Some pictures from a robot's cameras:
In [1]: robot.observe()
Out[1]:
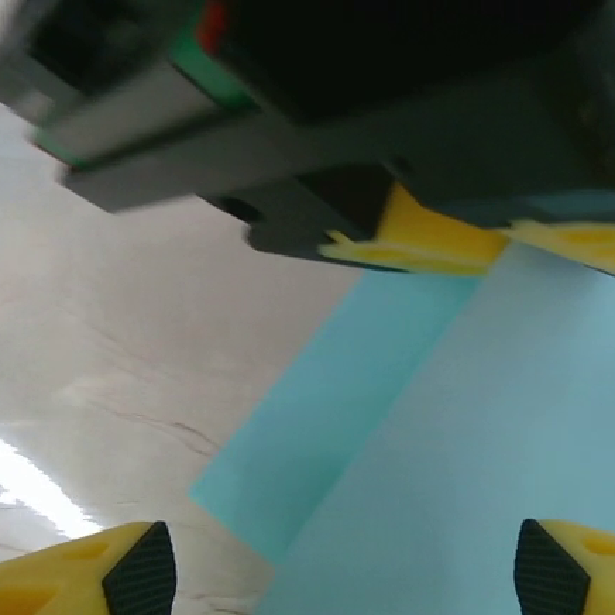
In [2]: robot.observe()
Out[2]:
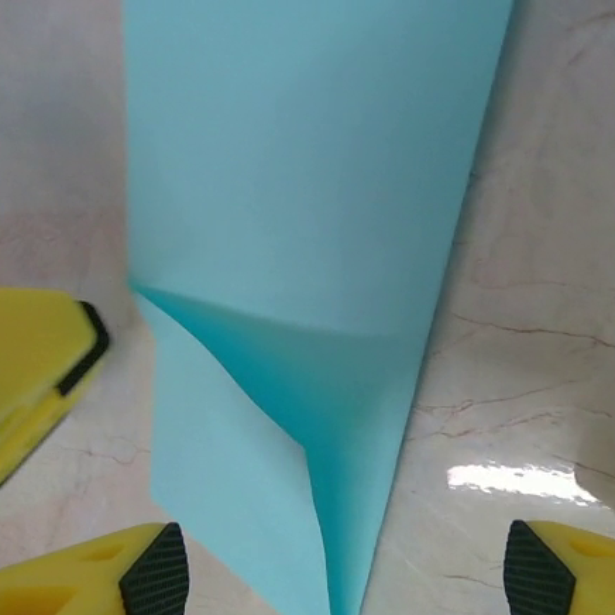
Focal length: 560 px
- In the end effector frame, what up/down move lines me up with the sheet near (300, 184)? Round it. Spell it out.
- up five centimetres
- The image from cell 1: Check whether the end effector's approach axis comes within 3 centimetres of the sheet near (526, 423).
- nope
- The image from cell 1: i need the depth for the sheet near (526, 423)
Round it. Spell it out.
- thirteen centimetres
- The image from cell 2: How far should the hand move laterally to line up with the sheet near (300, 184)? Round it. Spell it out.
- left one centimetre
